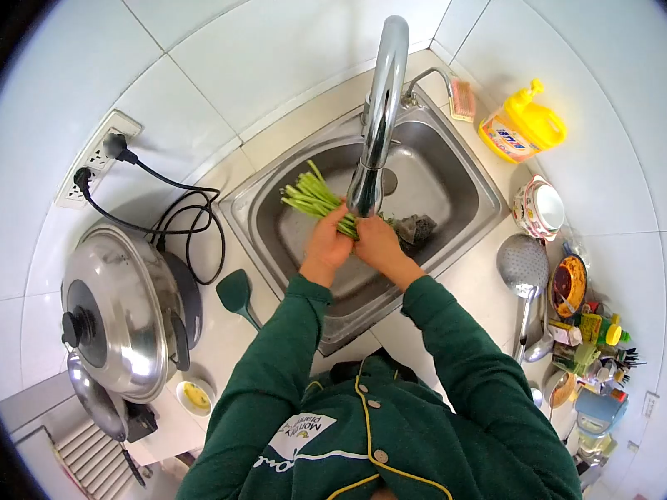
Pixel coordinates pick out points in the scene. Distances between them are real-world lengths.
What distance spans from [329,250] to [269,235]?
0.313 meters

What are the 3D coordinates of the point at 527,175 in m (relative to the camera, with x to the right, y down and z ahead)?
(0.505, -0.203, 0.510)

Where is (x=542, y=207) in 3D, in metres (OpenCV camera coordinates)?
(0.463, -0.100, 0.428)

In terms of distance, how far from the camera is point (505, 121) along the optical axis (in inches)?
16.10

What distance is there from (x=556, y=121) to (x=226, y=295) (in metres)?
0.792

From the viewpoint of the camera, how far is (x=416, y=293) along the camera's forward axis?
347 mm

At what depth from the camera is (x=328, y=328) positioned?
1.813ft

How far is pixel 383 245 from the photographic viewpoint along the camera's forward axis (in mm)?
399

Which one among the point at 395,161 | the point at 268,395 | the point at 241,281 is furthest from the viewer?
the point at 395,161

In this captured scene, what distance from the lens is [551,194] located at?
16.94 inches

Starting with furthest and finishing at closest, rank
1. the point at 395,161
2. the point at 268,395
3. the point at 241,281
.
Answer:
the point at 395,161 → the point at 241,281 → the point at 268,395

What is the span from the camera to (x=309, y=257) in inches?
15.64

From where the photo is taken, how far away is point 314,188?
41.4 cm

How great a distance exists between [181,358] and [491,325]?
2.290 feet

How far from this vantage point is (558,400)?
47.0cm

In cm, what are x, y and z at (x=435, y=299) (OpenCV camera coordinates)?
(13.8, 6.8, 32.6)

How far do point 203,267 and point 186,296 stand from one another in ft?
0.259

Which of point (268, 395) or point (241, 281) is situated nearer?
point (268, 395)

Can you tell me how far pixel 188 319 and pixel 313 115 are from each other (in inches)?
21.22

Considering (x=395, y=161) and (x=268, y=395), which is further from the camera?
(x=395, y=161)

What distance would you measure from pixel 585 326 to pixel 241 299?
0.873 metres

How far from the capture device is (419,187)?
70.3 cm
